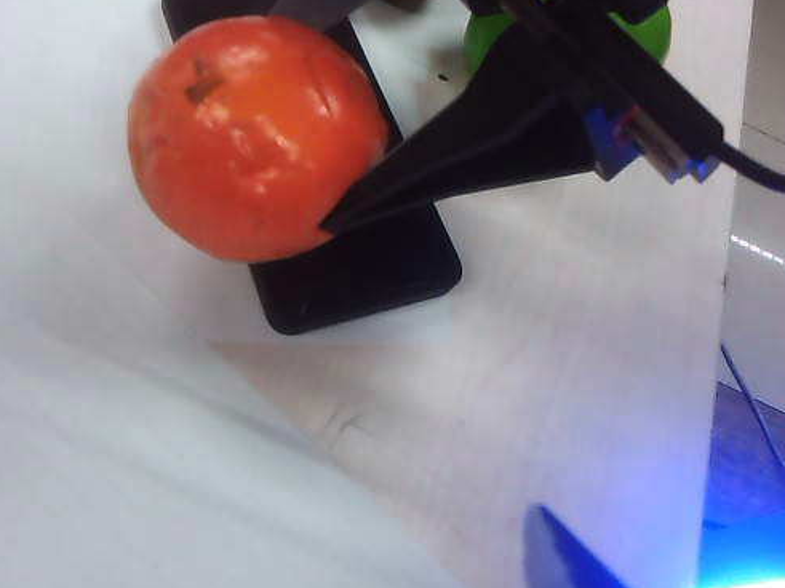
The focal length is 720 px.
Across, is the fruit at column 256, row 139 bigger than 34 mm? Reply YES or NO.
YES
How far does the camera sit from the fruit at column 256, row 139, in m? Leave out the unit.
0.192
